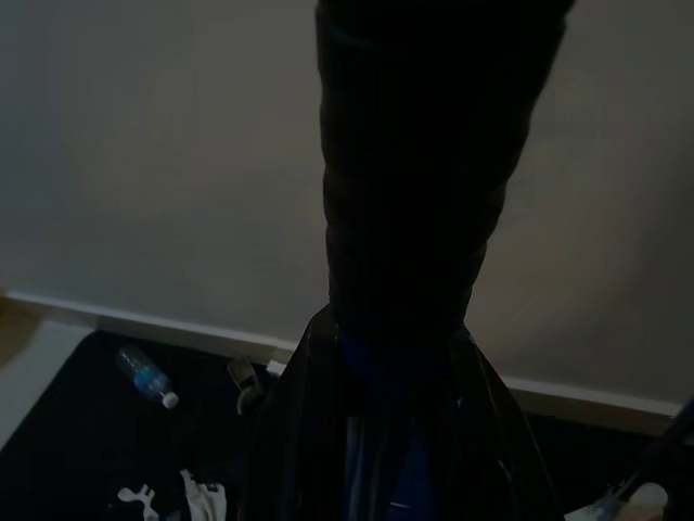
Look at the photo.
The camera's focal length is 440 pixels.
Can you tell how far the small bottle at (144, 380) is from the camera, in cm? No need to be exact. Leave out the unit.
91
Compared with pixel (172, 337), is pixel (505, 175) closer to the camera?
yep
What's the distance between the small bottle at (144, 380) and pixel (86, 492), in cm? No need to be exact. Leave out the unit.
22
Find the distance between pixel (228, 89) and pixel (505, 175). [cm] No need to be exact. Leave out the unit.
41
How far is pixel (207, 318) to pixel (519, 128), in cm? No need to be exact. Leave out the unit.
88
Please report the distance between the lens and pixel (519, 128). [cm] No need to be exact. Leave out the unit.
8
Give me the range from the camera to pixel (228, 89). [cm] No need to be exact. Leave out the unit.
44
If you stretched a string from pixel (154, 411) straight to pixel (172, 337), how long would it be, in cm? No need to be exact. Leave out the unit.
16
